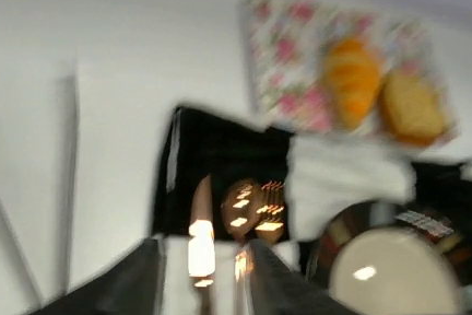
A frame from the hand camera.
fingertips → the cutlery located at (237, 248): 29 centimetres.
